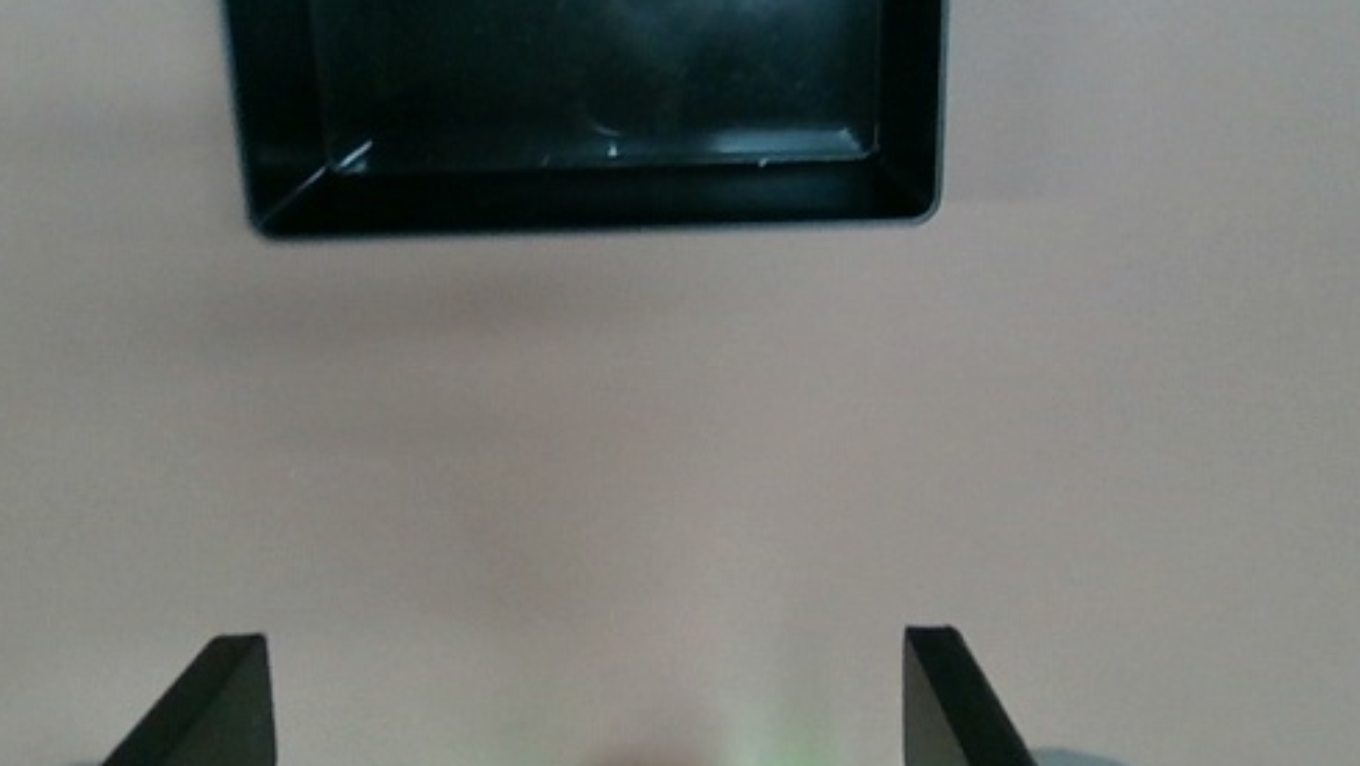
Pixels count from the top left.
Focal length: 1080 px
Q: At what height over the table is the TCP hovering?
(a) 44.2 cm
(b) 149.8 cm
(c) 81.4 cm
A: (a) 44.2 cm
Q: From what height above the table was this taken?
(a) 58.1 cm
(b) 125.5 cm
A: (a) 58.1 cm
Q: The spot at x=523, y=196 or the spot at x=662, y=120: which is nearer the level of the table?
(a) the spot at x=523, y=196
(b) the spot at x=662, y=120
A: (b) the spot at x=662, y=120
